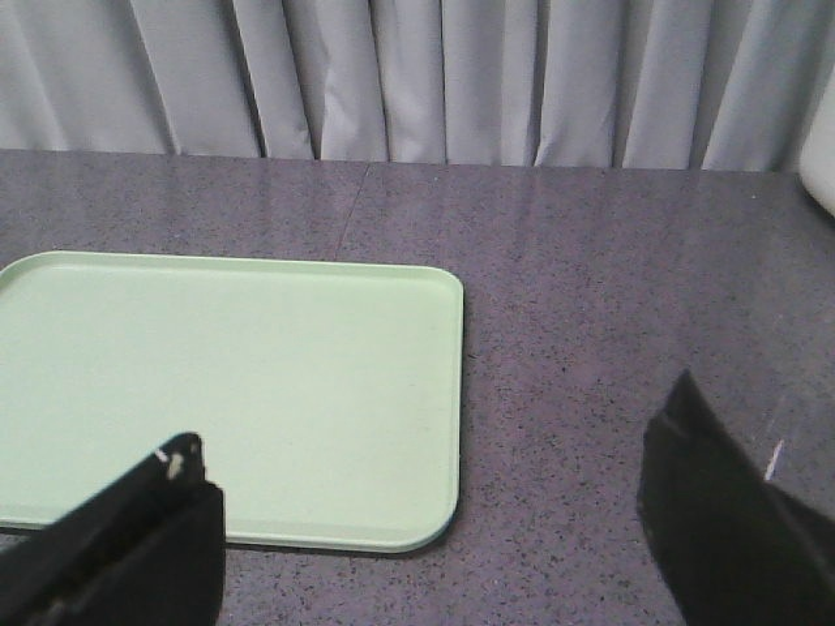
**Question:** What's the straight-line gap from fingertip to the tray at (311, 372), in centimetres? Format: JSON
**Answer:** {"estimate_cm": 33.1}

